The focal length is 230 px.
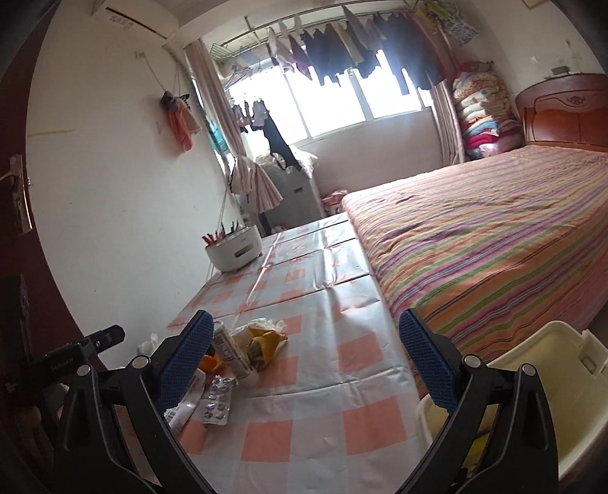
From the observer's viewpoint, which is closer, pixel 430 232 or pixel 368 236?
pixel 430 232

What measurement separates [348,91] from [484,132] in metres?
1.655

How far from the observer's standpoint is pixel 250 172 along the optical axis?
175.6cm

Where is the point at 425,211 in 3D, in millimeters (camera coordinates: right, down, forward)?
(380, -121, 665)

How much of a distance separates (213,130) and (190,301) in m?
1.466

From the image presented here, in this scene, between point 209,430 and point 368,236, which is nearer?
point 209,430

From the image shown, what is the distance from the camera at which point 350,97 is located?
7.777 ft

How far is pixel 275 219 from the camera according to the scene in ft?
7.617

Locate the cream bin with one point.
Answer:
(562, 384)

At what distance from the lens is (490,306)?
10.62 inches

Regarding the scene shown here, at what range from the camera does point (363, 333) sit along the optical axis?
306 mm

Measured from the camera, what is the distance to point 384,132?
8.009 feet

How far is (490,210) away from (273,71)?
2874 millimetres

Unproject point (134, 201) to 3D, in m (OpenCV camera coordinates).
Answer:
(-0.713, -0.200, 0.768)

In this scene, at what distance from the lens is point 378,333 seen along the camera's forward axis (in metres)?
0.294

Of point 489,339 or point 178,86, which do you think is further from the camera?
point 178,86

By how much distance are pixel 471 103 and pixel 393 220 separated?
2.317m

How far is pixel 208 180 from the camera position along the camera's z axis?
4.722 feet
